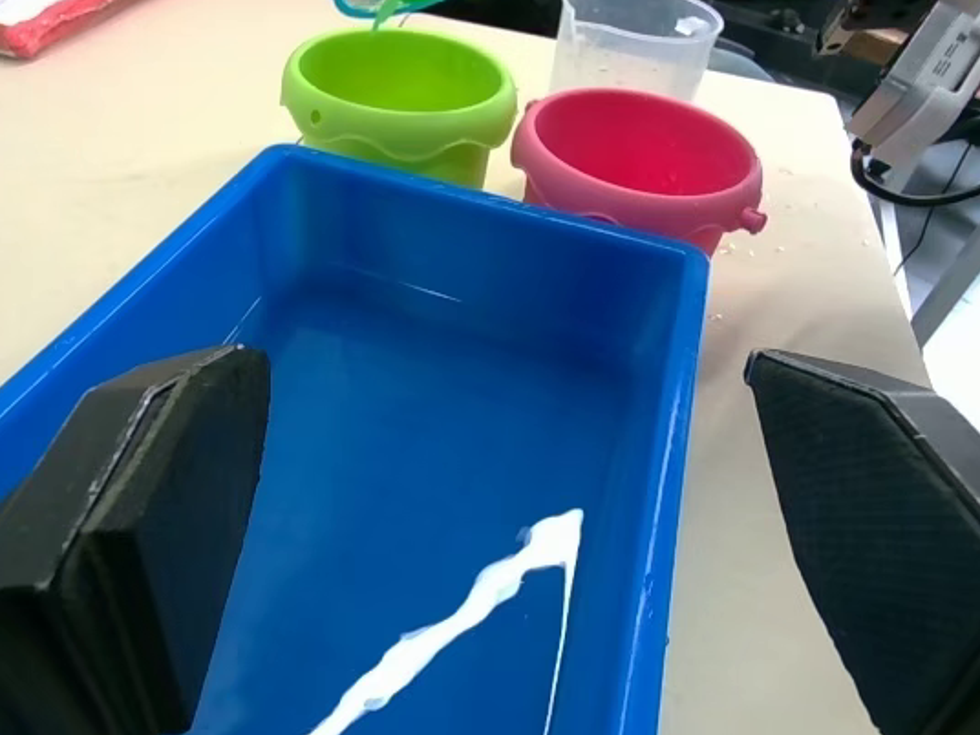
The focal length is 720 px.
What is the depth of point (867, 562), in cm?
7.3
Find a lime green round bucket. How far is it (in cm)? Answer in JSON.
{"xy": [381, 83], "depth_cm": 38.7}
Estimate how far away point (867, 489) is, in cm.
7.3
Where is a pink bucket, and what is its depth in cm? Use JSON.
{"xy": [584, 128], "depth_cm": 36.1}
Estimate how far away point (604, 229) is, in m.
0.28
